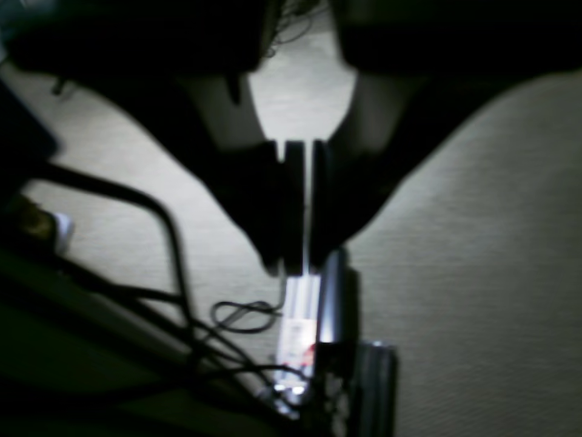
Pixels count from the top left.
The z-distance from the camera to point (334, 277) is 64 centimetres.
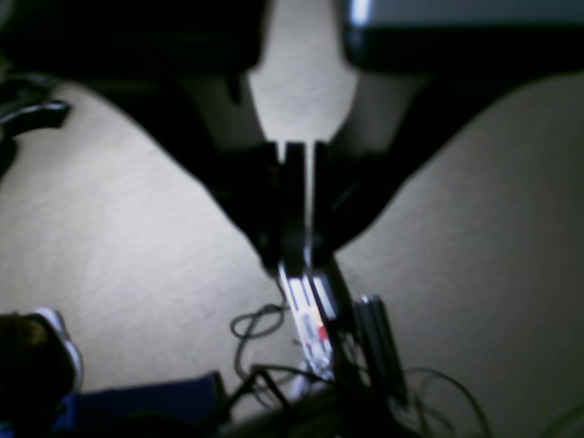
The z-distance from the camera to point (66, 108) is 129 centimetres.
